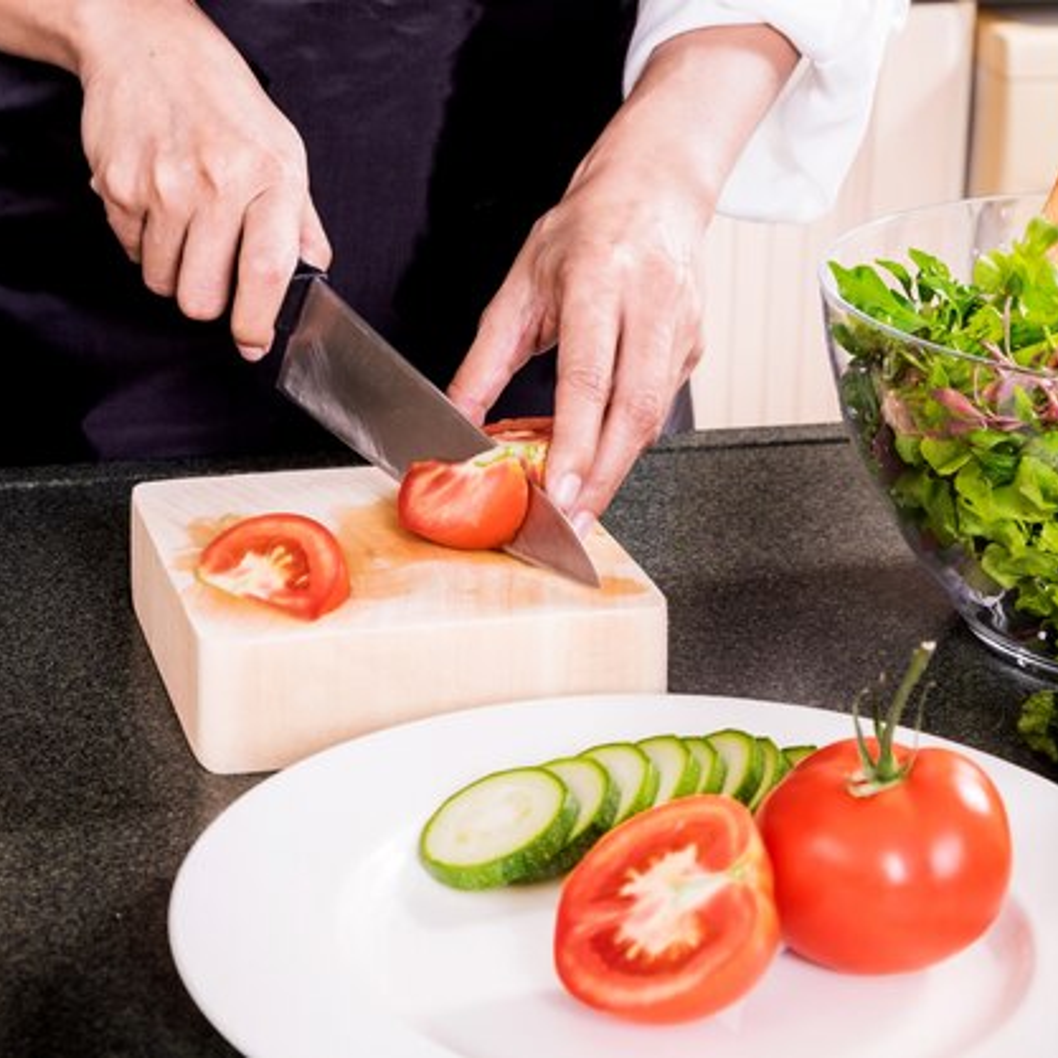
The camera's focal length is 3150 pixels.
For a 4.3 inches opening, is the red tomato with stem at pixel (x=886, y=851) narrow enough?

yes

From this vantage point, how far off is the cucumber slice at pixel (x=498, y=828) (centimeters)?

Roughly 97.4 centimeters from the viewpoint.

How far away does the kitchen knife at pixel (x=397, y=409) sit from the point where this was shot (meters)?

Approximately 1.180 meters.

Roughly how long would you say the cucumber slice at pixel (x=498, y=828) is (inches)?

2.0 inches or so.

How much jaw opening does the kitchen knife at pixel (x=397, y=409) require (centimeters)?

Somewhere near 3.7 centimeters.

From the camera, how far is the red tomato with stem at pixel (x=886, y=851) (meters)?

0.890 meters from the camera.

